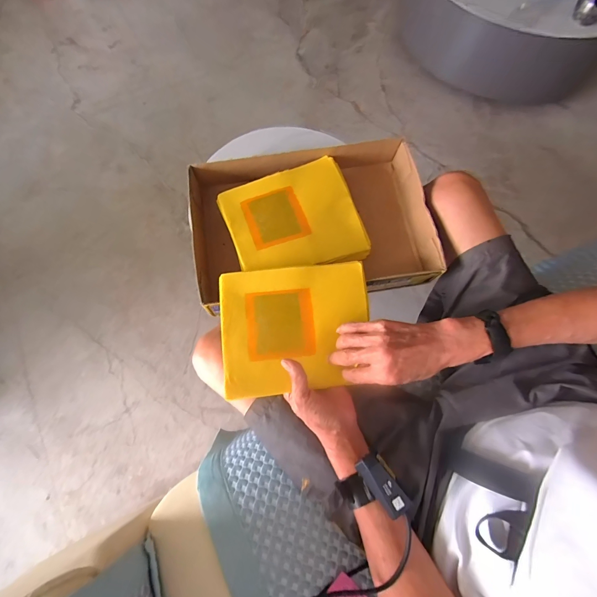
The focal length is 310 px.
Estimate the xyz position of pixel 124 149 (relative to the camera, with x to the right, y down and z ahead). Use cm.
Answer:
(-69.6, -59.4, 124.4)

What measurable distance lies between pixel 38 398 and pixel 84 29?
1.698 m

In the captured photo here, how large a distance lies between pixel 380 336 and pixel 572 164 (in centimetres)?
140.9

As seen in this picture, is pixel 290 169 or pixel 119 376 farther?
pixel 119 376

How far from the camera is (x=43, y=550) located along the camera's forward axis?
0.782 meters

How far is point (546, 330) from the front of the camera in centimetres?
38.4

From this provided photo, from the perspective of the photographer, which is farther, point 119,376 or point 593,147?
point 593,147

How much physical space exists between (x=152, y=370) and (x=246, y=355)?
23.26 inches

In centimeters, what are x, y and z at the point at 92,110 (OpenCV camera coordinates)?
(-83.0, -75.5, 125.4)

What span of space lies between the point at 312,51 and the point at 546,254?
1.308 meters

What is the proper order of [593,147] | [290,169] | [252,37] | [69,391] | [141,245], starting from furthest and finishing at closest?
[252,37] → [593,147] → [141,245] → [69,391] → [290,169]

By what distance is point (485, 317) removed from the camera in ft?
1.314

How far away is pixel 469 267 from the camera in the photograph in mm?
522

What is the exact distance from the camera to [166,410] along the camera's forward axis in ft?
2.888

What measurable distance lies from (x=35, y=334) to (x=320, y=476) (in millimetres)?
992

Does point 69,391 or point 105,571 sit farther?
point 69,391

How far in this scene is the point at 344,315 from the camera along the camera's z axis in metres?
0.487

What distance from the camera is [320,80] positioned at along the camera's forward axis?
4.301 ft

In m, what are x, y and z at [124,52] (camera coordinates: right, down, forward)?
(-0.790, -1.115, 1.413)

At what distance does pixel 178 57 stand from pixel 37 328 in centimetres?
114.6

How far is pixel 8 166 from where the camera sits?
1.184m

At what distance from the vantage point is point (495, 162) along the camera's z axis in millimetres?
1238

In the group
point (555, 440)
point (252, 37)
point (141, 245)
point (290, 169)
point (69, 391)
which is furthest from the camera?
point (252, 37)
